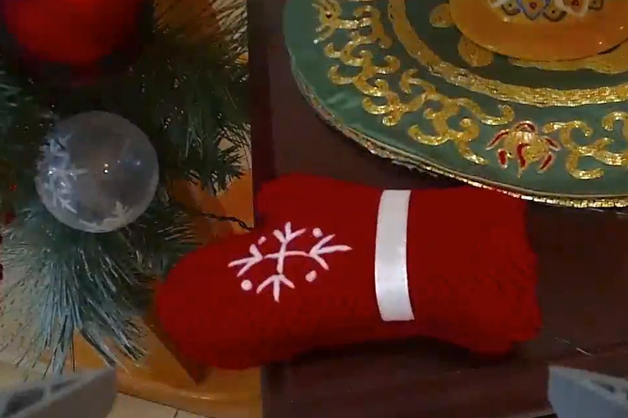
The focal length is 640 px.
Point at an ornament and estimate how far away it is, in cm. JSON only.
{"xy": [95, 177], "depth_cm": 38.6}
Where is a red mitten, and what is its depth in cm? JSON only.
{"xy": [346, 263], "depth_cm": 19.5}
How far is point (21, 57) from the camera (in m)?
0.296
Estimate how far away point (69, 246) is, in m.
0.421
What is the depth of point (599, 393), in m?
0.092
